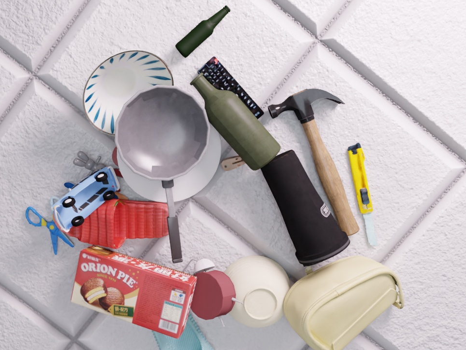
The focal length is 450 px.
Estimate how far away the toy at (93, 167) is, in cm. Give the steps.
Edge pixels: (74, 159), (127, 198)
Physical size across the view ≈ 13.4 cm
Apparent size = sqrt((127 - 74)^2 + (198 - 159)^2) = 66 px
Depth = focal length * physical size / apparent size = 450 * 13.4 / 66 = 91.4 cm
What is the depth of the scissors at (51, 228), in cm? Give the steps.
Edge pixels: (51, 197), (71, 246)
Physical size across the view ≈ 11.1 cm
Apparent size = sqrt((71 - 51)^2 + (246 - 197)^2) = 53 px
Depth = focal length * physical size / apparent size = 450 * 11.1 / 53 = 94.2 cm
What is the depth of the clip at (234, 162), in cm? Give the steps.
Edge pixels: (221, 167), (241, 158)
Physical size across the view ≈ 4.4 cm
Apparent size = sqrt((241 - 221)^2 + (167 - 158)^2) = 22 px
Depth = focal length * physical size / apparent size = 450 * 4.4 / 22 = 90.0 cm
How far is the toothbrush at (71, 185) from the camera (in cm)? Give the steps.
Edge pixels: (63, 185), (126, 196)
Physical size across the view ≈ 13.1 cm
Apparent size = sqrt((126 - 63)^2 + (196 - 185)^2) = 64 px
Depth = focal length * physical size / apparent size = 450 * 13.1 / 64 = 92.1 cm
